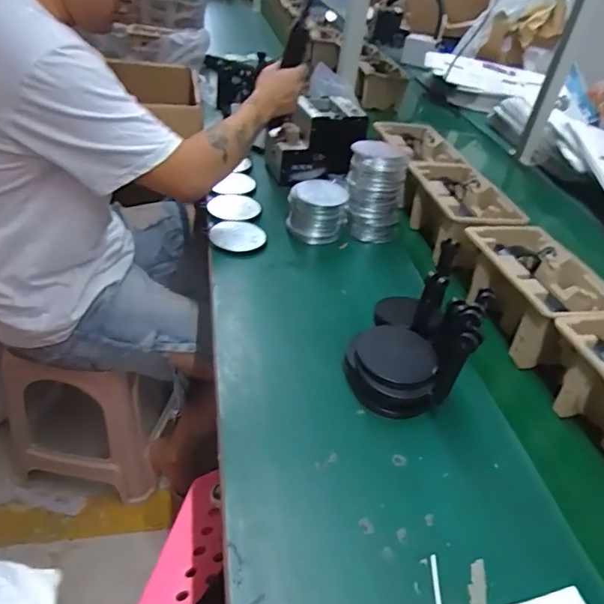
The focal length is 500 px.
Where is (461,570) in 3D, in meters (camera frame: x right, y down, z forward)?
(0.148, 0.249, 0.454)

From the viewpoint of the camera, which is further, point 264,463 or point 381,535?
point 264,463

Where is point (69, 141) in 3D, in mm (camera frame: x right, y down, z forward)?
(-345, -238, 753)

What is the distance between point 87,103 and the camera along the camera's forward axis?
723 millimetres

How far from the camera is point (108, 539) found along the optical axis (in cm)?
117.5

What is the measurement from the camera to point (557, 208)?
4.178 ft

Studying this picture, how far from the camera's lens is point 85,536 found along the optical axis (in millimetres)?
1170

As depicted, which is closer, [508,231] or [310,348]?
[310,348]

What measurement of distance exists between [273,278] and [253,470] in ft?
1.137

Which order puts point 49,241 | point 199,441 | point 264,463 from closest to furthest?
1. point 264,463
2. point 49,241
3. point 199,441

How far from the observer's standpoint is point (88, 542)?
116.9cm

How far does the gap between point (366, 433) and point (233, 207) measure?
558 mm

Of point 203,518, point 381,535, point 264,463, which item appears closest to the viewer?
point 381,535

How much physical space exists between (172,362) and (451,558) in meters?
0.627

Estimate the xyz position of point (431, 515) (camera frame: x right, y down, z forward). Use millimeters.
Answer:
(130, 215, 494)

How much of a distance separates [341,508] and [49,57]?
0.689 m

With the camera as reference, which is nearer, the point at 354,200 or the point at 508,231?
the point at 508,231

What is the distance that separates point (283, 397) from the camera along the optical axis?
58.7 centimetres

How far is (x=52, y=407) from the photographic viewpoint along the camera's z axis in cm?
149.7

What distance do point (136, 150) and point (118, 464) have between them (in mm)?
781

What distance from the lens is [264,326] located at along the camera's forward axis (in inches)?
27.31

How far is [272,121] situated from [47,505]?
109.0 centimetres

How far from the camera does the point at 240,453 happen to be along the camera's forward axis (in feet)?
1.743
